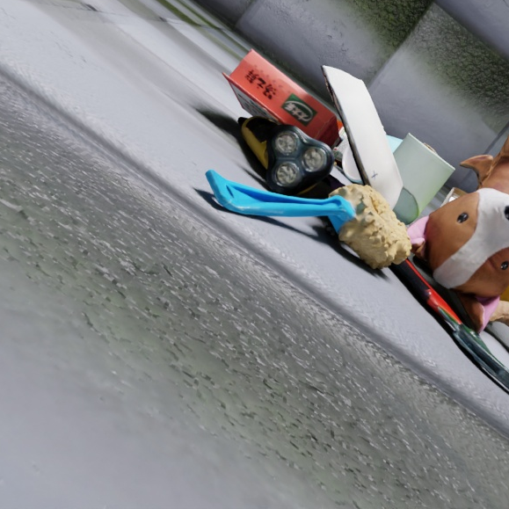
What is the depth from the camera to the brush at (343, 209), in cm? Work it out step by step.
Opposite edges: (207, 171), (411, 253)
Real size across the view ≈ 16.8 cm
Apparent size = √((411 - 207)² + (253 - 171)²) = 220 px
Focal length ≈ 810 px
Depth = focal length × real size / apparent size = 810 × 16.8 / 220 = 61.9 cm
